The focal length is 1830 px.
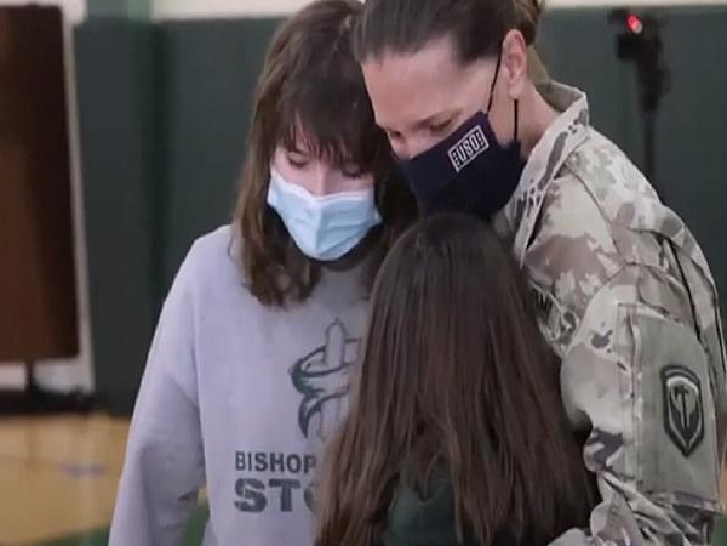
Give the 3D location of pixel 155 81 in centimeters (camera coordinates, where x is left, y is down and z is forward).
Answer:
(106, -97, 929)

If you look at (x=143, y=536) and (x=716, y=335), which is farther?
(x=143, y=536)

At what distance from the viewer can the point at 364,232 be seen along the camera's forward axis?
2100mm

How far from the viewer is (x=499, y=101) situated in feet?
5.80

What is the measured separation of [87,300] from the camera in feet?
31.1

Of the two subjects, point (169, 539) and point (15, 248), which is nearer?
point (169, 539)

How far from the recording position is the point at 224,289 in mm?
2168

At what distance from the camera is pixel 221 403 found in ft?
7.00

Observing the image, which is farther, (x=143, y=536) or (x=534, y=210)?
(x=143, y=536)

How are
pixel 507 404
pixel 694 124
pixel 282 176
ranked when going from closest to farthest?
1. pixel 507 404
2. pixel 282 176
3. pixel 694 124

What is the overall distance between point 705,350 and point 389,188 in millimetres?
505

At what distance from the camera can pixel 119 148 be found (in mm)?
9232

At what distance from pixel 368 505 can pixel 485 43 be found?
45 cm

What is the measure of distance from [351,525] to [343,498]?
0.10 feet

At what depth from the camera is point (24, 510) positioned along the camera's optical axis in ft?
23.1

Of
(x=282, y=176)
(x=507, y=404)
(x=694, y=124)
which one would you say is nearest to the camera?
(x=507, y=404)

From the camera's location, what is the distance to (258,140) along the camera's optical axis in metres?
2.12

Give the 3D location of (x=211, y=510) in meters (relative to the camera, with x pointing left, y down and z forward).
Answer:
(0.18, 0.28, 2.15)

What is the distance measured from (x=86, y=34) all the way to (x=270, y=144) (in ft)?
24.1

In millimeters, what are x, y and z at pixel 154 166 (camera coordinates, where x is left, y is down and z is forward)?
(1065, -540, 9305)

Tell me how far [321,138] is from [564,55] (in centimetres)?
617

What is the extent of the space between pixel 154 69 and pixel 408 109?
7.68 metres

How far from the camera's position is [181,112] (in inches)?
364
